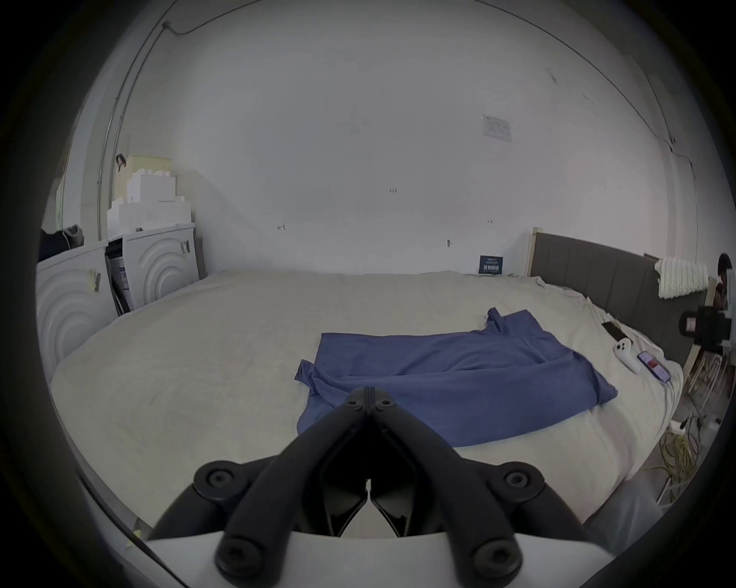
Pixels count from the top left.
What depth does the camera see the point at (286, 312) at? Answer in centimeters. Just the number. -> 64.5
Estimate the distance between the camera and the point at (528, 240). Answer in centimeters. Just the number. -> 117.9
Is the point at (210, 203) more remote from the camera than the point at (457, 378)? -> Yes
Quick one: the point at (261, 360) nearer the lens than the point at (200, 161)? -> Yes
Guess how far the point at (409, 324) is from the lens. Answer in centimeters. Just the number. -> 59.2
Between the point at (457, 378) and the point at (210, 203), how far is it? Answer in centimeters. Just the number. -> 160.3
